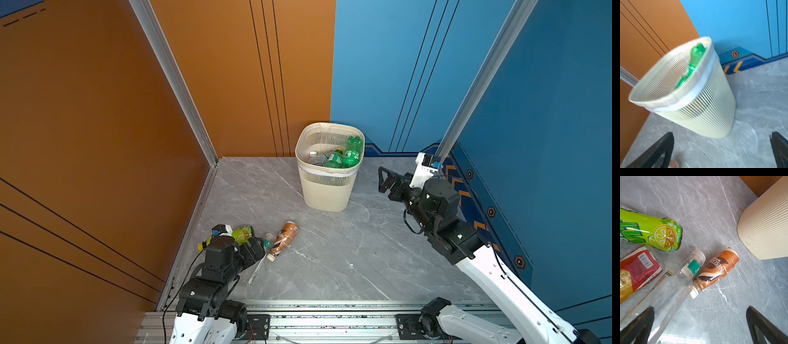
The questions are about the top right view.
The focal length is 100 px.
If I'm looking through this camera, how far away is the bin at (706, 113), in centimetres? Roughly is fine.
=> Its depth is about 28 cm.
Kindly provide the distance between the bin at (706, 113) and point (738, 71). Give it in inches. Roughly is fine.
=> 16 in
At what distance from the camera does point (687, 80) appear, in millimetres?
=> The camera is 211 mm from point (687, 80).
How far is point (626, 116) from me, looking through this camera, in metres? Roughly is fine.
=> Point (626, 116) sits about 0.77 m away.
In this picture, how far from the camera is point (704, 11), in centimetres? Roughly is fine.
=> The depth is 42 cm.
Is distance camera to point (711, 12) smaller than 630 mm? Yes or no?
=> Yes.
